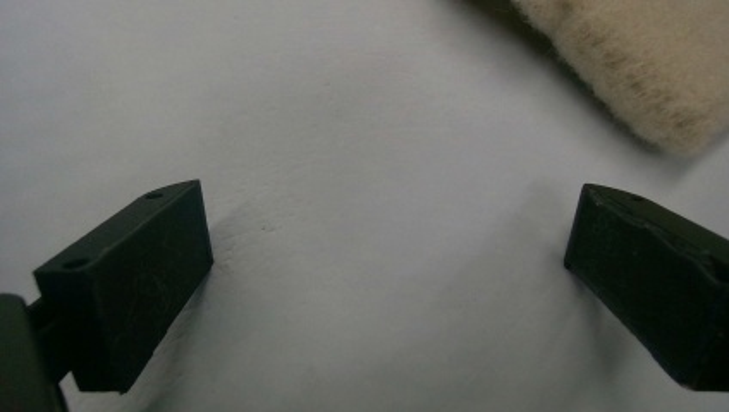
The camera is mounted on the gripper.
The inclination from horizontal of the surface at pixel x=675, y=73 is 8°.
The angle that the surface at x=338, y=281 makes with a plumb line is 90°.
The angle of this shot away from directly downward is 24°.
